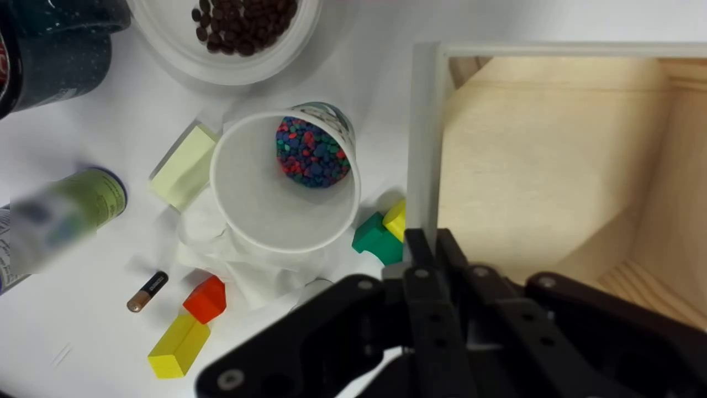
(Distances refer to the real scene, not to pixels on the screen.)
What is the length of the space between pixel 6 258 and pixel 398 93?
28.7 cm

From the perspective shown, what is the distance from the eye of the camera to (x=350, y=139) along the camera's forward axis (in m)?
0.270

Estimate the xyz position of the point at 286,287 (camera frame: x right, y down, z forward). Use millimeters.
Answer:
(-67, 82, 392)

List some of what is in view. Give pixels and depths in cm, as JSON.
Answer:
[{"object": "open-topped pale wooden box", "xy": [553, 160], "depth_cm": 20.6}, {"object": "patterned paper cup", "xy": [259, 204], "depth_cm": 27.5}]

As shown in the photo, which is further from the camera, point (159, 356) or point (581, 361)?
point (159, 356)

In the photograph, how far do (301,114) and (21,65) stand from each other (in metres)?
0.174

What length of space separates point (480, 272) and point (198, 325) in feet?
1.192

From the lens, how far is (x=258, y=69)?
30.6 centimetres

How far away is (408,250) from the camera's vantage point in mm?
154

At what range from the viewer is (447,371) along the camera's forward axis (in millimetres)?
77

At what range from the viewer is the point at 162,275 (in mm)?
397

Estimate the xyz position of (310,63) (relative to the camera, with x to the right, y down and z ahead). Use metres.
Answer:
(-0.035, -0.106, 0.309)

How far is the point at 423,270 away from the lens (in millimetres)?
129

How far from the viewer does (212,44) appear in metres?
0.305

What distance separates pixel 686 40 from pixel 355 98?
0.231 meters

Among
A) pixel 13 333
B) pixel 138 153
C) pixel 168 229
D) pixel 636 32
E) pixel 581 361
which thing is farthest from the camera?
pixel 13 333

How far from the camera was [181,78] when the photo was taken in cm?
32.2

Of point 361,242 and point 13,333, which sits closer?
point 361,242
